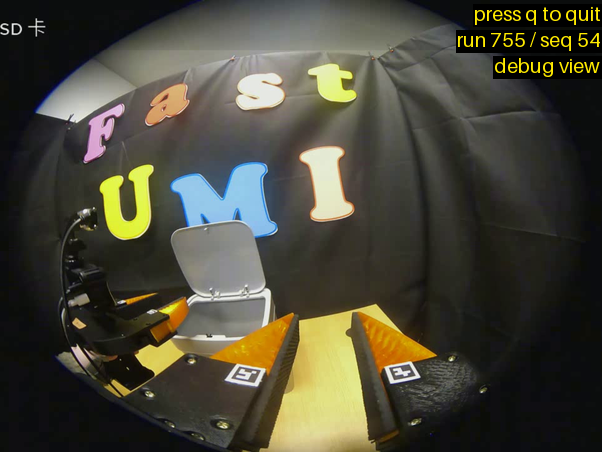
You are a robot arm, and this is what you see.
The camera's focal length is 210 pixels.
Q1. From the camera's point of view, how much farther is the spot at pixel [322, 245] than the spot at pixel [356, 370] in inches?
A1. 13.5

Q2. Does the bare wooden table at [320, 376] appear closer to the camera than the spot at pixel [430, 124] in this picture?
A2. Yes.

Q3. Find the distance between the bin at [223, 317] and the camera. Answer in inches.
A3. 16.2

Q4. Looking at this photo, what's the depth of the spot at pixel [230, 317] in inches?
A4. 16.4

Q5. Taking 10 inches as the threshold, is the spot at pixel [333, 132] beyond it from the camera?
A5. Yes.

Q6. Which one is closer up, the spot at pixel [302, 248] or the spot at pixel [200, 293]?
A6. spot at pixel [200, 293]

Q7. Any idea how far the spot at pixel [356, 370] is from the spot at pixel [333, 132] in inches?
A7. 34.2

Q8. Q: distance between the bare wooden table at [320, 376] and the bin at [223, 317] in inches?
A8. 11.6

